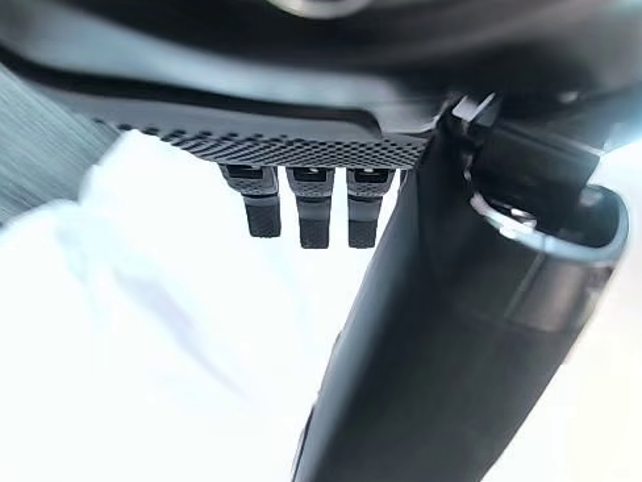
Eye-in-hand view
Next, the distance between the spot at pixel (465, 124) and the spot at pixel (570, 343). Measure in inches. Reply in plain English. The real-world distance between the spot at pixel (465, 124) and the spot at pixel (570, 343) is approximately 1.4 in.
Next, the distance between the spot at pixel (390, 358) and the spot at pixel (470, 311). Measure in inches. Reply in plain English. The real-world distance between the spot at pixel (390, 358) and the spot at pixel (470, 311) is approximately 0.6 in.
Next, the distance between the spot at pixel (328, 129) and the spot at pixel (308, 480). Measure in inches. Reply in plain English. The real-world distance between the spot at pixel (328, 129) and the spot at pixel (308, 480) is approximately 2.6 in.
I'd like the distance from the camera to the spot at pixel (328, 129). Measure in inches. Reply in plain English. Seen from the camera, the spot at pixel (328, 129) lies at a depth of 2.8 in.
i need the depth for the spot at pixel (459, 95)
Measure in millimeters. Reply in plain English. The range from the camera to the spot at pixel (459, 95) is 54 mm.
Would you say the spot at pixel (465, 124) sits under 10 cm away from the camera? yes
